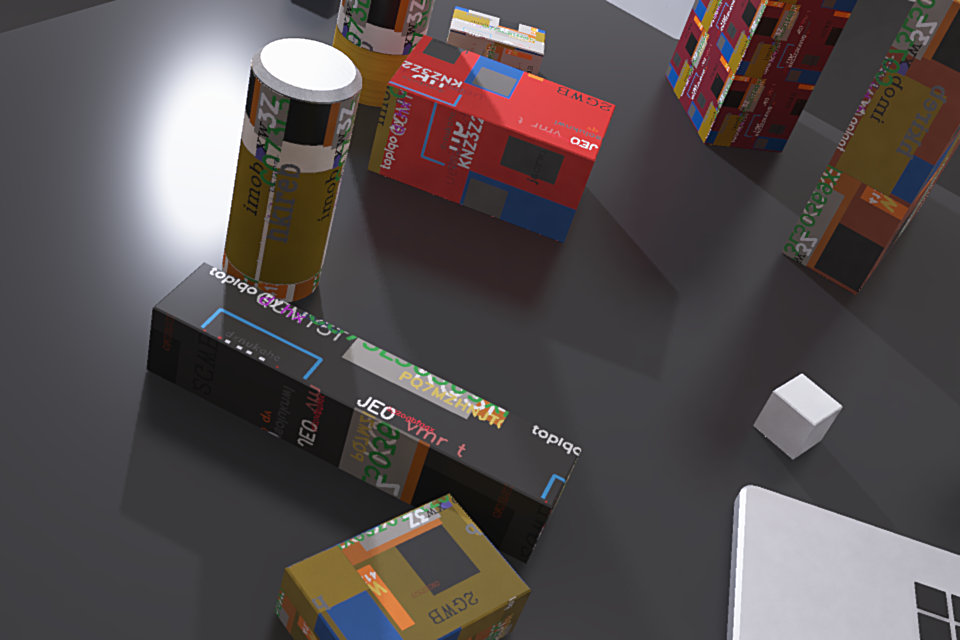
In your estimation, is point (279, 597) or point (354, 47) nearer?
point (279, 597)

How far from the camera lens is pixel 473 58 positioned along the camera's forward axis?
0.76 m

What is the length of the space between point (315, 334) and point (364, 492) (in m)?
0.08

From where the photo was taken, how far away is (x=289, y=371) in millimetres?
538

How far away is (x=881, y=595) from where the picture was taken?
569 mm

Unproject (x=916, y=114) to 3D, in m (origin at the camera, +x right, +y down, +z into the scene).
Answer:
(0.261, -0.123, 0.706)

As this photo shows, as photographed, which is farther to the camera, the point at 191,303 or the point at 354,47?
the point at 354,47

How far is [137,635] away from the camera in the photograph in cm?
46.8

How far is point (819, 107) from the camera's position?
8.327ft

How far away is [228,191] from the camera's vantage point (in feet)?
2.28

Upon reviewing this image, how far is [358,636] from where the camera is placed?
0.46 m

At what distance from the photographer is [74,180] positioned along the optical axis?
0.67 metres

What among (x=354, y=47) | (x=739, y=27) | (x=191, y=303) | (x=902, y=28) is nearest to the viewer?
(x=191, y=303)

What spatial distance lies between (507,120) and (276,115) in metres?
0.19

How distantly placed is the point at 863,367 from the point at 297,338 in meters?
0.36

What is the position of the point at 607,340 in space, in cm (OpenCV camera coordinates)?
(7.3, 1.2, 68.0)

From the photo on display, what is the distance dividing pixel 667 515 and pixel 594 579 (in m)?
0.06

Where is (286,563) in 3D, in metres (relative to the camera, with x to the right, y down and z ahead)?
(-0.084, 0.105, 0.511)

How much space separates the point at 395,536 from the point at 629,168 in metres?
0.41

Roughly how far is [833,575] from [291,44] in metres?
0.37

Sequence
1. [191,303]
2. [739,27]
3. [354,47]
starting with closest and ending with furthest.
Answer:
[191,303] < [354,47] < [739,27]

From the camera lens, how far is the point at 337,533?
53.0 cm

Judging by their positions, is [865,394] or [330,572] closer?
[330,572]
